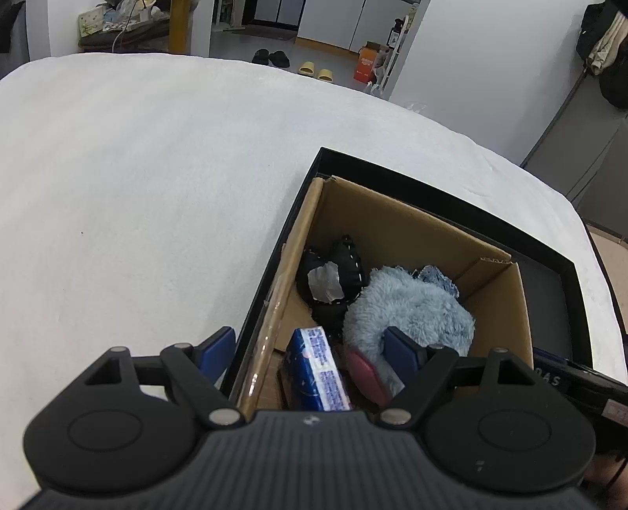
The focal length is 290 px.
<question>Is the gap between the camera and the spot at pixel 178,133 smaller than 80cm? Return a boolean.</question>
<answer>True</answer>
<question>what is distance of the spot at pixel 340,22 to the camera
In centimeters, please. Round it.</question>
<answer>Approx. 181cm.</answer>
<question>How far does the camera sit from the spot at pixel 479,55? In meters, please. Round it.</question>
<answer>Approx. 0.95m.</answer>
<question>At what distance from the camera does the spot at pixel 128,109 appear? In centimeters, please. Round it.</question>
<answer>Approx. 34cm.</answer>
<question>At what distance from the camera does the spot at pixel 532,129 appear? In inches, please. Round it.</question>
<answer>Approx. 45in.</answer>
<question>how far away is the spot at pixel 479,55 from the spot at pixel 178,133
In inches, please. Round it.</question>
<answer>Approx. 56in.</answer>
